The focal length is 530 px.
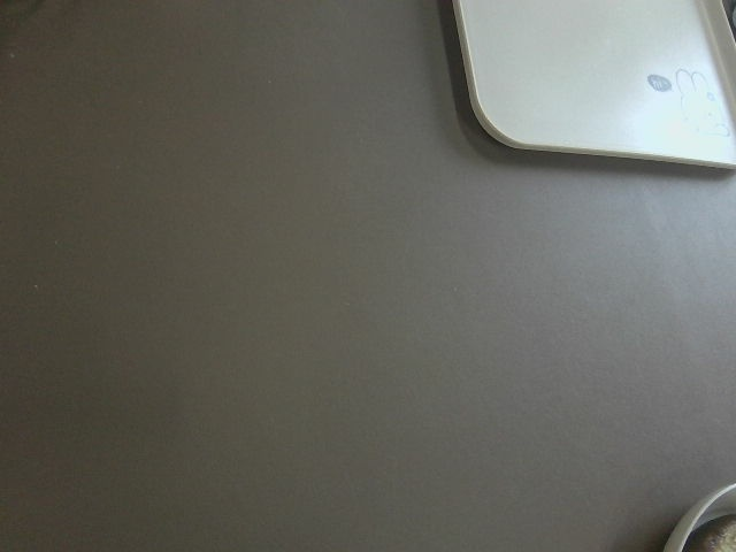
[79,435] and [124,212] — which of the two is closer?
[79,435]

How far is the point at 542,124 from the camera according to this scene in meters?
0.392

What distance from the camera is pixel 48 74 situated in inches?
10.75

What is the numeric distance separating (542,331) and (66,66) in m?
0.313

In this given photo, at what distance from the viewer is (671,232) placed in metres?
0.415

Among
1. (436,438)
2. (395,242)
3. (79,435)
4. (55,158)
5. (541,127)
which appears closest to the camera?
(79,435)

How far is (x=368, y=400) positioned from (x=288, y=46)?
0.721ft

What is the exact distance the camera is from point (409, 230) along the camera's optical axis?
32.8cm

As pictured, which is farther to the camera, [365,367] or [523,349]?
[523,349]

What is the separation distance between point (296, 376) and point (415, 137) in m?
0.173

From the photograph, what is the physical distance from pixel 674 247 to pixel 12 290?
0.433 metres

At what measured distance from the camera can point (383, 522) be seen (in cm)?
27.5

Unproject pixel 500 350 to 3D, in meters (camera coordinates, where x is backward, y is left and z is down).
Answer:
(-0.329, -0.081, 0.044)

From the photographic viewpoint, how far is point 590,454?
13.09 inches

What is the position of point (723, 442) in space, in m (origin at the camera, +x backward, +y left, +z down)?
(-0.376, -0.251, 0.115)

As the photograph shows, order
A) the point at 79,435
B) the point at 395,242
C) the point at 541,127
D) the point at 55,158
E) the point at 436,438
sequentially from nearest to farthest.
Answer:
the point at 79,435
the point at 55,158
the point at 436,438
the point at 395,242
the point at 541,127

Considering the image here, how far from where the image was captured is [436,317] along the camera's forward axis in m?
0.318

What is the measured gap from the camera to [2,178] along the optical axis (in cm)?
25.2

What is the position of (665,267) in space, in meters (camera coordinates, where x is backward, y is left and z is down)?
(-0.402, -0.223, -0.009)

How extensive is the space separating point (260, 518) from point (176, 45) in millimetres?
258

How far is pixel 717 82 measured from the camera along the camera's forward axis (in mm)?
493

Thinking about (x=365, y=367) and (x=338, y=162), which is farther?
(x=338, y=162)

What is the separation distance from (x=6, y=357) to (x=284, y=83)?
207 millimetres
